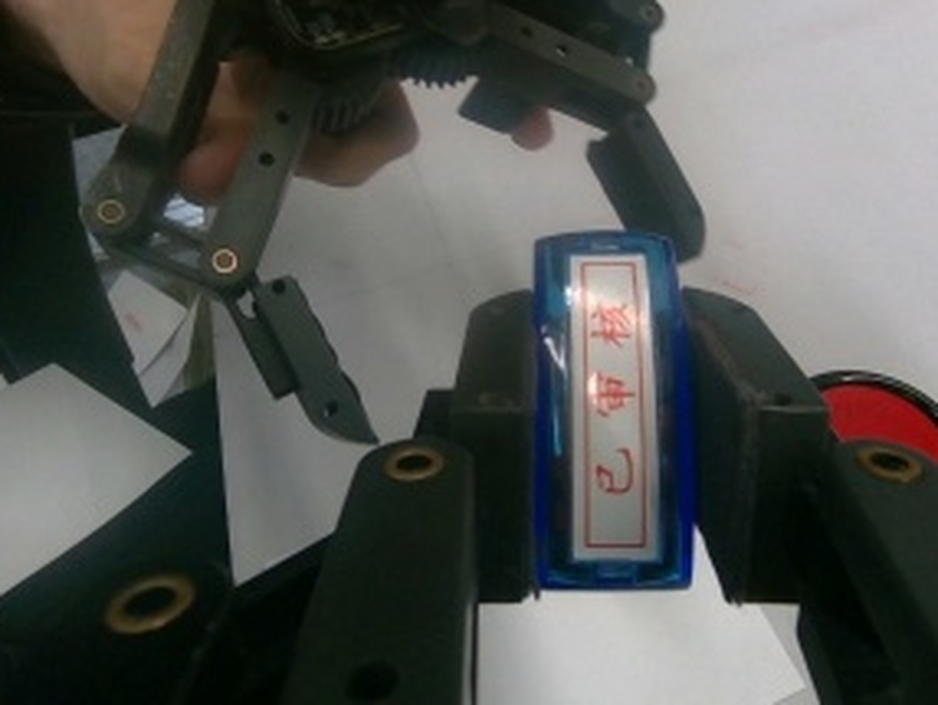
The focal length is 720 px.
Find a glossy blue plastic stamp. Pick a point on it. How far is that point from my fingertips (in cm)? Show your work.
Where the fingertips would meet: pixel (599, 352), depth ≈ 11.2 cm
Glossy blue plastic stamp: pixel (614, 437), depth ≈ 8.4 cm
Ahead = object depth - fingertip depth = 8.4 - 11.2 = -2.8 cm
Right of the fingertips ≈ 0.0 cm
Down from the fingertips ≈ 0.8 cm
Straight-line distance = √(ahead² + right² + down²) = √((-2.8)² + 0.0² + 0.8²) = 2.9 cm
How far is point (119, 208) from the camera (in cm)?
14.4
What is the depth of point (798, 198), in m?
0.34
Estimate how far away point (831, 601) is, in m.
0.07
